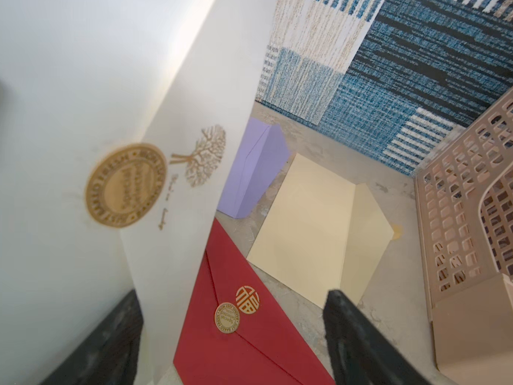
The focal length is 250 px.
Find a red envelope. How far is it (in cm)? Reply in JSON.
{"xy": [260, 358], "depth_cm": 23.1}
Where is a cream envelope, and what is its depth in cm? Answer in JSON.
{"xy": [325, 234], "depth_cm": 34.8}
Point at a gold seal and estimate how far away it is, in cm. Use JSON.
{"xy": [226, 313], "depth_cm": 24.9}
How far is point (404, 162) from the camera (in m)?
0.52
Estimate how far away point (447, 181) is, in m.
0.40
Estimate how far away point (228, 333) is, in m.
0.24
